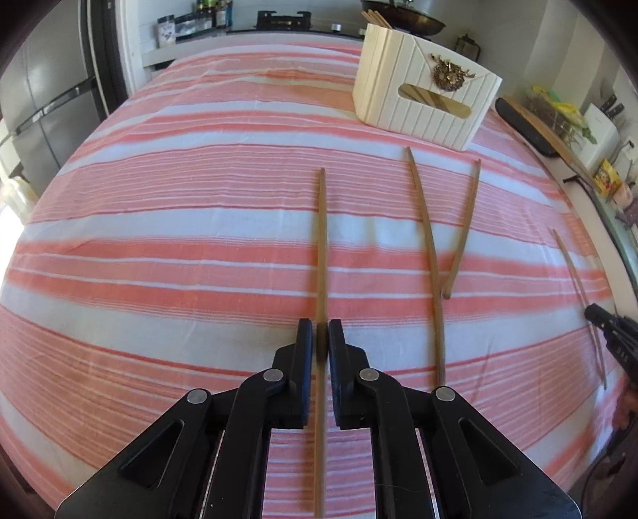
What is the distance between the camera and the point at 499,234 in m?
0.190

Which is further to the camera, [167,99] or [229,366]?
[167,99]

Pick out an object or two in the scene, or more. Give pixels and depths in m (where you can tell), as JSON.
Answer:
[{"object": "brown chopstick", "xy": [321, 239], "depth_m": 0.157}, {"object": "striped cloth", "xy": [179, 208], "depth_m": 0.158}, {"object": "white utensil box", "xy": [422, 88], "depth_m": 0.198}, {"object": "fridge", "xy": [43, 111]}]

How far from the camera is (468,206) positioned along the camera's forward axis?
200mm

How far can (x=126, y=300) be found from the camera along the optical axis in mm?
118

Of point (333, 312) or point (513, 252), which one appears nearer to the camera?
point (333, 312)

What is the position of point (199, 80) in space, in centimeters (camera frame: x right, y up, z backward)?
(-20.6, 32.2, -30.7)

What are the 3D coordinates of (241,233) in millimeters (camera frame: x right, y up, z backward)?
(-48, 20, -153)

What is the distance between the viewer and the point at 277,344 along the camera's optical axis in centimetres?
12.0

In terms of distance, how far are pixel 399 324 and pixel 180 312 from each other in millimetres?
124

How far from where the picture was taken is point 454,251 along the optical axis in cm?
16.7

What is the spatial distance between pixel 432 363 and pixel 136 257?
7.79 inches

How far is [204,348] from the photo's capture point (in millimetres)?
113

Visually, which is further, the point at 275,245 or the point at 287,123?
the point at 287,123

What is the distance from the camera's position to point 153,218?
0.151m

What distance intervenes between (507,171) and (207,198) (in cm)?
38.8

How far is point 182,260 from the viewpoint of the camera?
137mm

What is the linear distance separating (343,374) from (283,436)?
0.052m
